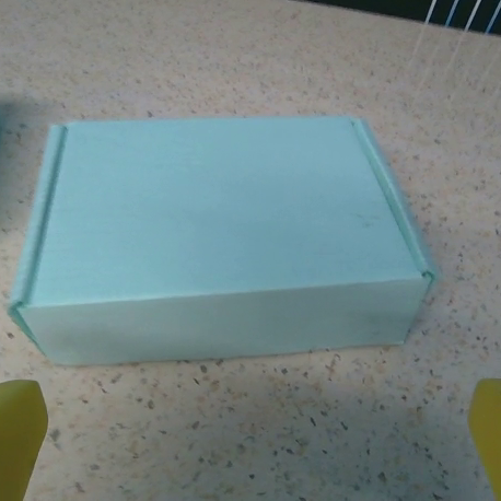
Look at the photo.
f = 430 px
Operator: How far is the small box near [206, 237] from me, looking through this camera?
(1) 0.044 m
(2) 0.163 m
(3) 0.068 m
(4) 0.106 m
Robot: 2
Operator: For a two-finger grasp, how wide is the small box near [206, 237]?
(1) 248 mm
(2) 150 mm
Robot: 2
